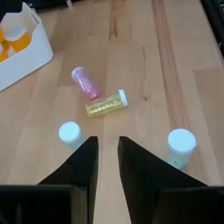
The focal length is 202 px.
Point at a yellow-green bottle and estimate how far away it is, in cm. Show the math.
Location: (106, 106)
Opposite edges: (86, 110), (126, 96)
Span in pixels = √((126 - 86)² + (110 - 96)²) = 42 px
Actual span ≈ 6.6 cm
Distance from the camera = focal length × actual span / span in pixels = 202 × 6.6 / 42 = 31.7 cm
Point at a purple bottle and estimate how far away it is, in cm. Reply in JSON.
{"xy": [84, 82], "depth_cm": 34.3}
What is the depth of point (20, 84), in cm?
41.3
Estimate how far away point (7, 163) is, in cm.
31.2
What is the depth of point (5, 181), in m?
0.296
